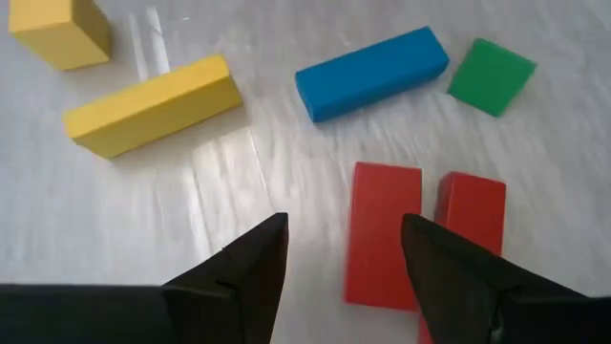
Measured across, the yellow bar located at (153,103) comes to 0.027 m.
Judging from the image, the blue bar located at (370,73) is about 0.077 m long.
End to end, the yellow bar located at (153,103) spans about 0.074 m.
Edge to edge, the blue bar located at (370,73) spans 0.027 m.
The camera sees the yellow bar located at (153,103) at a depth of 0.136 m.
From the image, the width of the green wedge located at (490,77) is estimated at 0.031 m.
